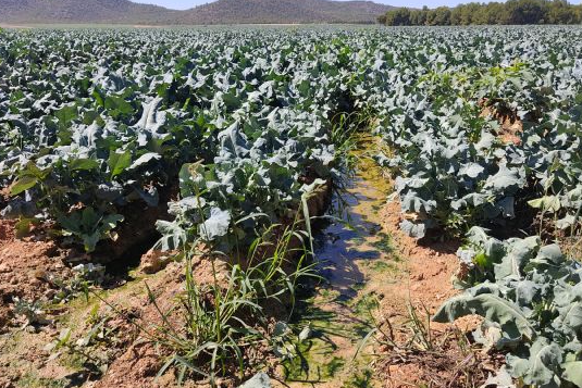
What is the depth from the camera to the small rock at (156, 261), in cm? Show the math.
Opposite edges: (140, 261), (170, 261)
Physical size parallel to the image plane ≈ 22.1 cm
Size in pixels = 170 − 140 = 30 px
Focal length ≈ 460 px
Distance from the camera = focal length × physical size / size in pixels = 460 × 22.1 / 30 = 338.9 cm
